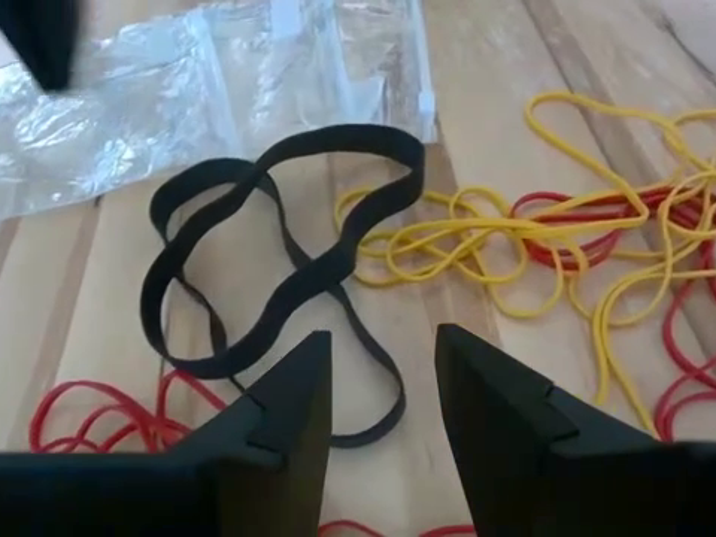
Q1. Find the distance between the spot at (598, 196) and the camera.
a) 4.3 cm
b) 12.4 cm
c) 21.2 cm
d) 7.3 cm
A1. c

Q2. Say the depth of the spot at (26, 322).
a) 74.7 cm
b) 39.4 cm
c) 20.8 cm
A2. c

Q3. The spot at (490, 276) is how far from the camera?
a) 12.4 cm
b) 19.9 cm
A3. b

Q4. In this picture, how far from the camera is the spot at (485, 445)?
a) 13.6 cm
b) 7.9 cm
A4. b

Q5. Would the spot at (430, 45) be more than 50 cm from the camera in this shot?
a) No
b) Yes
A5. a

